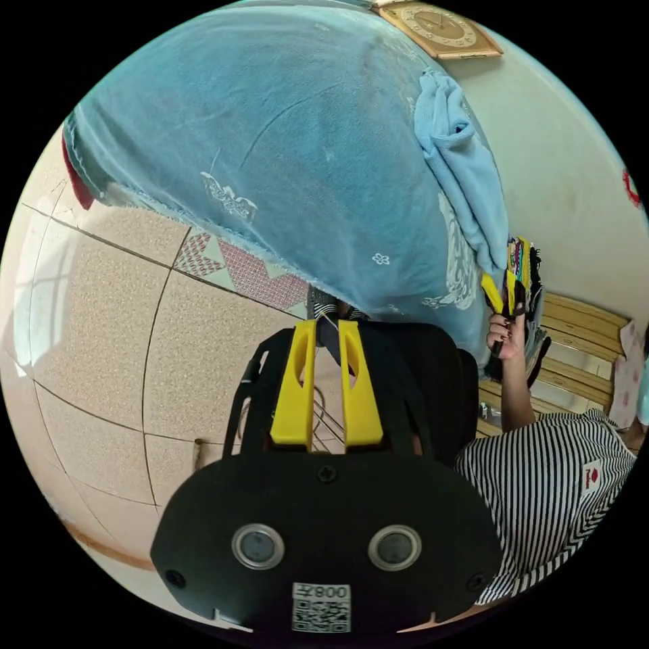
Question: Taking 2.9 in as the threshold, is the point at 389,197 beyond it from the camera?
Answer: yes

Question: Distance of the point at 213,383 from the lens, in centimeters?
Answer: roughly 77.1 cm

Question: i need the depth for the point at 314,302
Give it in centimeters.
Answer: roughly 83.0 cm

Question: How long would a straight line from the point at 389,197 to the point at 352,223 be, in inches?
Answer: roughly 2.1 in

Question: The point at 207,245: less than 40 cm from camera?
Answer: no

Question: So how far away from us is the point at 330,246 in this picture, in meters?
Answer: roughly 0.275 m

